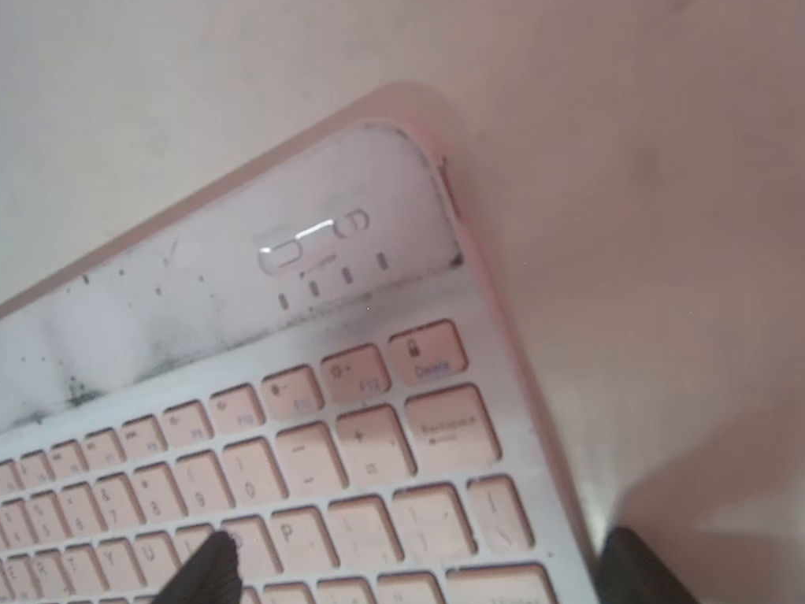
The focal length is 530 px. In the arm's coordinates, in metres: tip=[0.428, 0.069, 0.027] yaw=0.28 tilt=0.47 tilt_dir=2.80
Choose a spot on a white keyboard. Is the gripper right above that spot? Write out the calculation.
White keyboard: at (344, 440)
Spot straight below the gripper: (446, 515)
Error right in the image ~ -0.023 m
Error up in the image ~ 0.011 m
Image right, in the arm's axes = (cos(yaw), sin(yaw)) = (cos(0.28), sin(0.28)) = (0.961, 0.276)
Image up, in the arm's axes = (-sin(yaw), cos(yaw)) = (-0.276, 0.961)
Move = error right * image right + error up * image up = -0.023 * (0.961, 0.276) + 0.011 * (-0.276, 0.961) = (-0.025, 0.004) m
Goal = tip + move = (0.428, 0.069) + (-0.025, 0.004) = (0.403, 0.073) m
Length of the move = sqrt((-0.025)**2 + 0.004**2) = 0.025 m
Lined up (within 0.02 m)? 0.025 >= 0.02, so no
